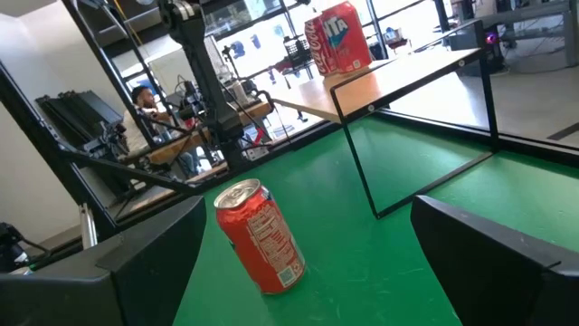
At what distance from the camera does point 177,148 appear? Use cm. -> 144.7 centimeters
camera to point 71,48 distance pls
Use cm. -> 285.3 centimeters
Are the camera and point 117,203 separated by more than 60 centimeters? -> Yes
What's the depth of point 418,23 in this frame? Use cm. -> 326.7 centimeters
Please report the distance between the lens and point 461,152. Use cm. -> 45.9 centimeters
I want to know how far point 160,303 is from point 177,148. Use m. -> 1.469 meters
